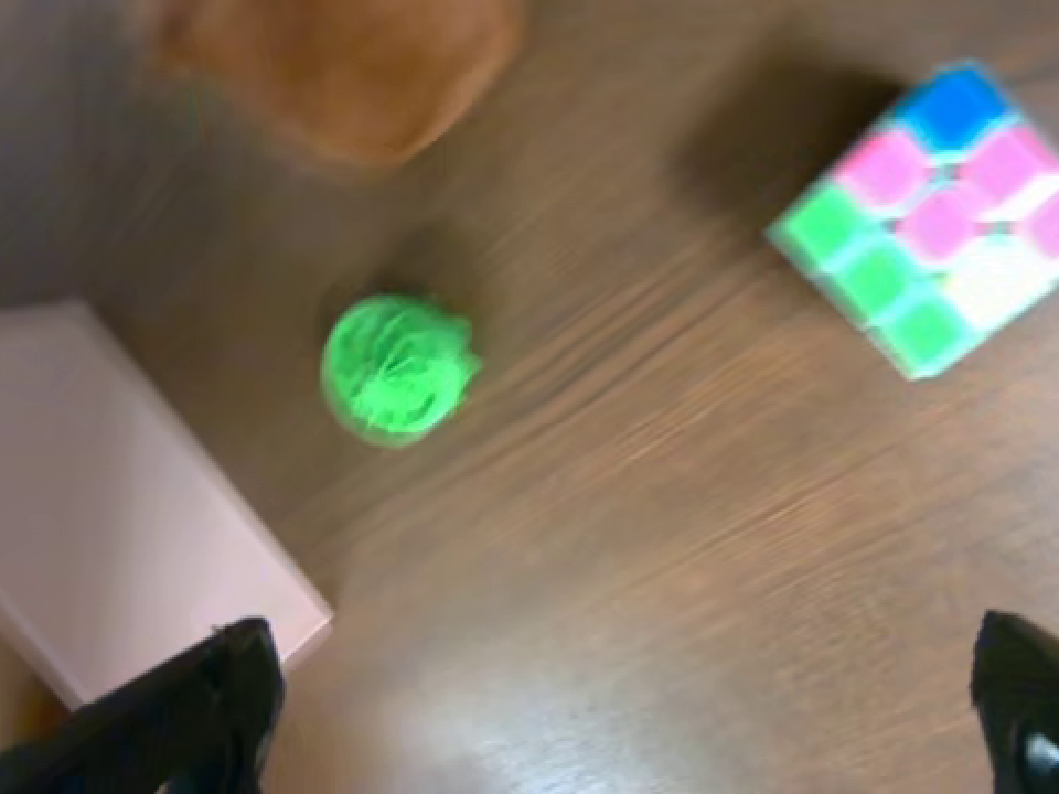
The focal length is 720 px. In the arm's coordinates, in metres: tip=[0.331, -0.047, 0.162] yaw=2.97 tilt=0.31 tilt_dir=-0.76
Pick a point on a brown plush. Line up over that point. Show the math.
Brown plush: at (360, 73)
Where the gripper would land: (733, 373)
Error right in the picture ≈ -0.105 m
Error up in the picture ≈ 0.093 m
Picture right, in the arm's axes = (cos(yaw), sin(yaw)) = (cos(2.97), sin(2.97)) = (-0.985, 0.171)
Picture up, in the arm's axes = (-sin(yaw), cos(yaw)) = (-0.171, -0.985)
Move = error right × picture right + error up × picture up = -0.105 × (-0.985, 0.171) + 0.093 × (-0.171, -0.985) = (0.088, -0.110) m
Goal = tip + move = (0.331, -0.047) + (0.088, -0.110) = (0.419, -0.157) m
Distance to move = √(0.088² + (-0.110)²) = 0.141 m
Lined up to begin with (within 0.02 m)? 0.141 ≥ 0.02, so no
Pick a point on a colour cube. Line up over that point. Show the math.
Colour cube: at (945, 228)
Where the gripper would land: (733, 373)
Error right in the picture ≈ 0.055 m
Error up in the picture ≈ 0.053 m
Picture right, in the arm's axes = (cos(yaw), sin(yaw)) = (cos(2.97), sin(2.97)) = (-0.985, 0.171)
Picture up, in the arm's axes = (-sin(yaw), cos(yaw)) = (-0.171, -0.985)
Move = error right × picture right + error up × picture up = 0.055 × (-0.985, 0.171) + 0.053 × (-0.171, -0.985) = (-0.063, -0.043) m
Goal = tip + move = (0.331, -0.047) + (-0.063, -0.043) = (0.268, -0.090) m
Distance to move = √((-0.063)² + (-0.043)²) = 0.076 m
Lined up to begin with (within 0.02 m)? 0.076 ≥ 0.02, so no
